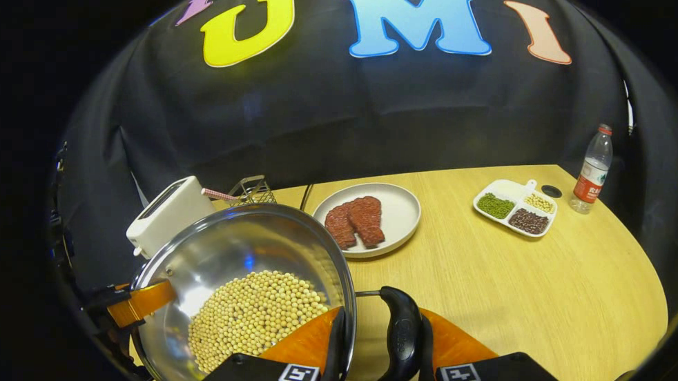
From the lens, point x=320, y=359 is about 7cm away.
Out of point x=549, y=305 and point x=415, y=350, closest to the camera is point x=415, y=350.
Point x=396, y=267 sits 31cm from the camera.
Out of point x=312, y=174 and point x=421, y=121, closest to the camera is point x=421, y=121.
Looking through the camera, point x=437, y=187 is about 48cm away.
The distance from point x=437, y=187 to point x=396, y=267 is 26cm.
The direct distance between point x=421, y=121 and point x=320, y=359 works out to 57cm.
